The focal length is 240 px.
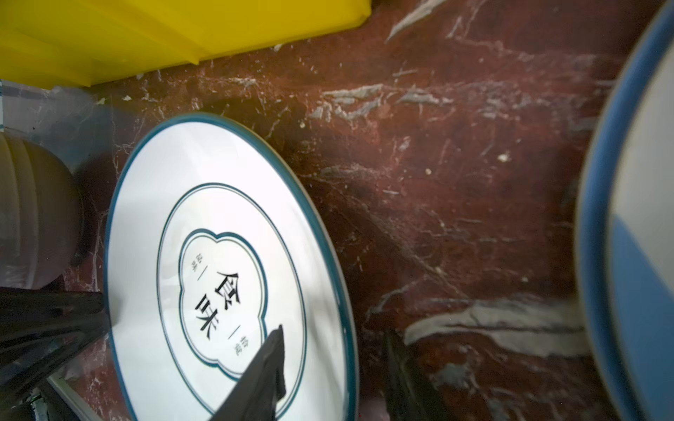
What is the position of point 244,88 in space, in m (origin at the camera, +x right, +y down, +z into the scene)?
(-0.049, -0.063, 0.134)

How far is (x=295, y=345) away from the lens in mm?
114

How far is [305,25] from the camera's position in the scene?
0.333ft

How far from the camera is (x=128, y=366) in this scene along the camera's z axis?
16.6cm

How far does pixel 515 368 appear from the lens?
0.258 ft

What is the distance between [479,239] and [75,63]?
27.6 centimetres

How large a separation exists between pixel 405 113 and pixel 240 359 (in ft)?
0.481

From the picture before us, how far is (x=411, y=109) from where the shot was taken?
0.092m

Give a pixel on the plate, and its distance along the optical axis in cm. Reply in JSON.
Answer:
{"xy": [204, 204], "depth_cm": 14.4}

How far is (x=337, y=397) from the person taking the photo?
0.303ft

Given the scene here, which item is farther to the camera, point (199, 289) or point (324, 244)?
point (199, 289)

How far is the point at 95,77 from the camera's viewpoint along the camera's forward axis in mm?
202

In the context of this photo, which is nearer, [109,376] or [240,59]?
[240,59]

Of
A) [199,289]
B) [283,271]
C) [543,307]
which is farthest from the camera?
[199,289]

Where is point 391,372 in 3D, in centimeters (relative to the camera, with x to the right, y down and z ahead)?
(2.0, 5.3, 8.0)

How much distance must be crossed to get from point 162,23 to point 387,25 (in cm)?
10.0

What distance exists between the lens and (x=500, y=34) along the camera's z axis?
7.8 centimetres

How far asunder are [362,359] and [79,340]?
18.9 cm
